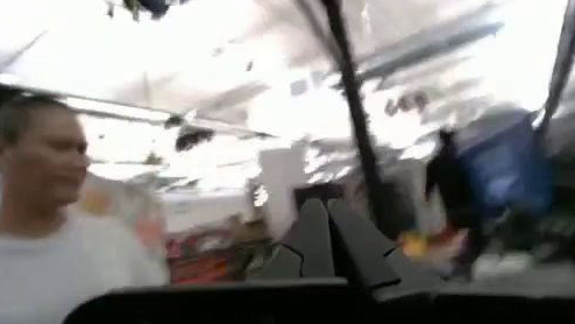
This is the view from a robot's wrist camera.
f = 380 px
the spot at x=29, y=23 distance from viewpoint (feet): 8.1
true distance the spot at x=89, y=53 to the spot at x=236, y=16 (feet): 3.8
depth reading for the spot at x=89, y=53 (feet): 9.4
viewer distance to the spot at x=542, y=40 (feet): 11.1
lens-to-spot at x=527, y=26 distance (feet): 10.4
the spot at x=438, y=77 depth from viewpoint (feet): 12.4
